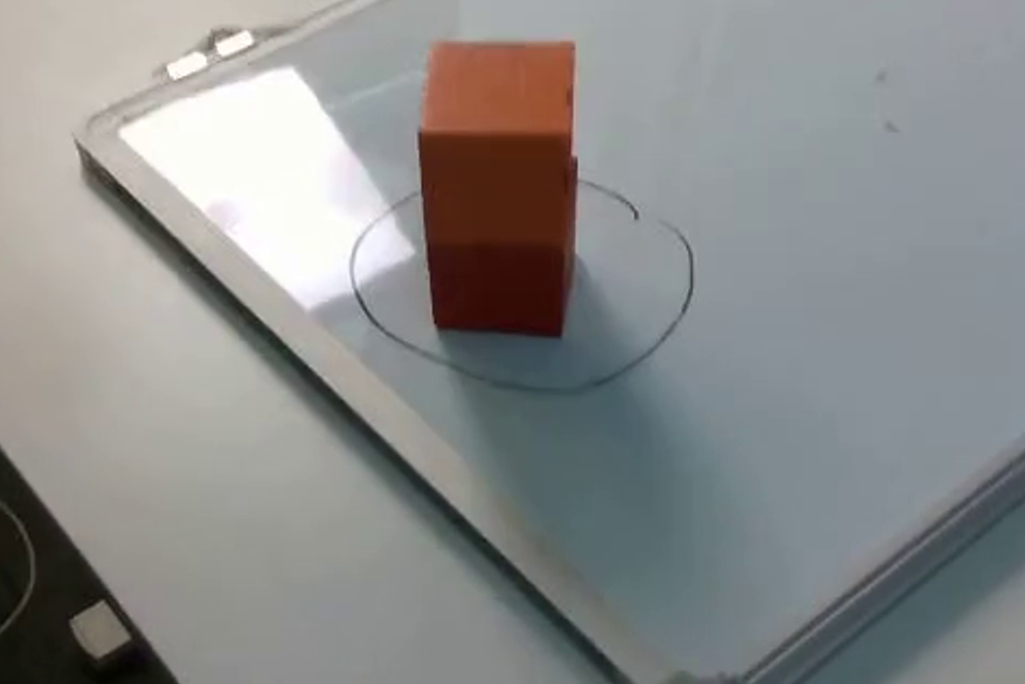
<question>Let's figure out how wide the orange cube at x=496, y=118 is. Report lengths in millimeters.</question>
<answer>51 millimeters</answer>
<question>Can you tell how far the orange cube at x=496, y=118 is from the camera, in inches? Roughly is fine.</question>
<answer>17 inches</answer>
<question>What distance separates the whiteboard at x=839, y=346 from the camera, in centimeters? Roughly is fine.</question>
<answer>50 centimeters</answer>
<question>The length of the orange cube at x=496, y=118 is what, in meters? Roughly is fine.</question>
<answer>0.10 meters</answer>
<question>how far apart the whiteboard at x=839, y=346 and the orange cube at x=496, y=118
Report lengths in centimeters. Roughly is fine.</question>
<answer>16 centimeters</answer>
